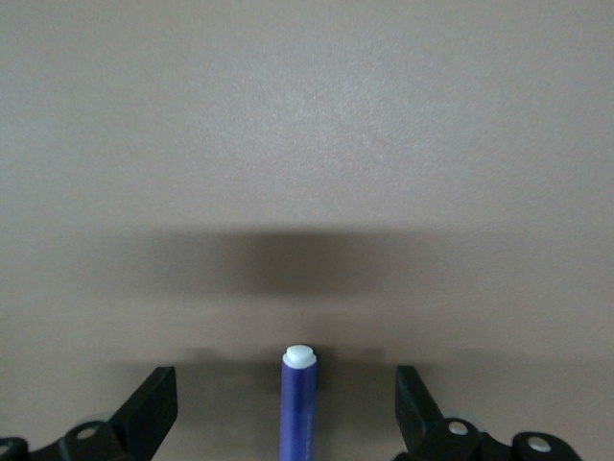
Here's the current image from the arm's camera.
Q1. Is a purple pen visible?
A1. Yep

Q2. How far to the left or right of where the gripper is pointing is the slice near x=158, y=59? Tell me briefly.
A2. The camera can't see the slice from here.

